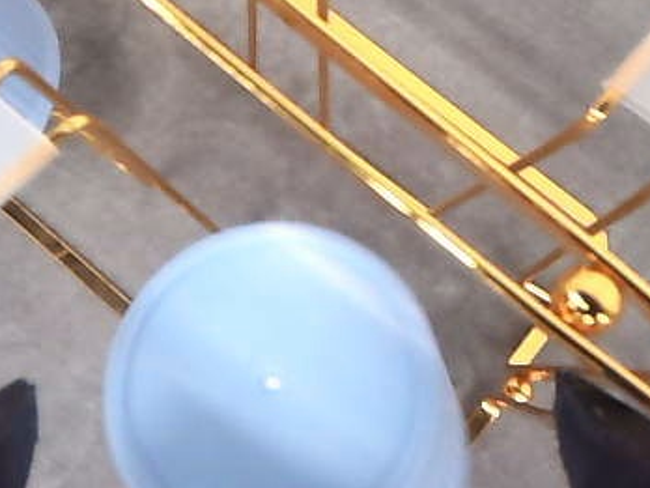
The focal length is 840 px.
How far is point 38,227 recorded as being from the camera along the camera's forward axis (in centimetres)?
29.0

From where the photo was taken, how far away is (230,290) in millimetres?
144

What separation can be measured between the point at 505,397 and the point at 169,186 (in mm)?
127

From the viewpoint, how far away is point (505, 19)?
30.5 centimetres

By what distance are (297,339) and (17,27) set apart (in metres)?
0.153

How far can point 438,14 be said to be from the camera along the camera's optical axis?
305mm

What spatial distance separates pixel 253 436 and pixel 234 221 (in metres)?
0.158

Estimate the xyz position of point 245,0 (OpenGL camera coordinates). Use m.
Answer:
(-0.029, 0.089, -0.305)

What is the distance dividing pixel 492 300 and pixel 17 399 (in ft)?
0.655

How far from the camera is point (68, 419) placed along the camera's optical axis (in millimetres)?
281

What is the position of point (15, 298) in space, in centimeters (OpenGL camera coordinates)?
(-10.5, -1.8, -28.7)

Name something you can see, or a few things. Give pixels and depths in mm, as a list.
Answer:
- cup (284,412): 139 mm

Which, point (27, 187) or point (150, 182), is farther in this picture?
point (27, 187)

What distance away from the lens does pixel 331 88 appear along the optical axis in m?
0.300

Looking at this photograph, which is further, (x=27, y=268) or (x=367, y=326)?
(x=27, y=268)

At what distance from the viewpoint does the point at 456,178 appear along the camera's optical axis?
11.62 inches

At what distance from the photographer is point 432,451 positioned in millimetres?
139

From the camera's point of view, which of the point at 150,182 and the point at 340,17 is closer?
the point at 150,182
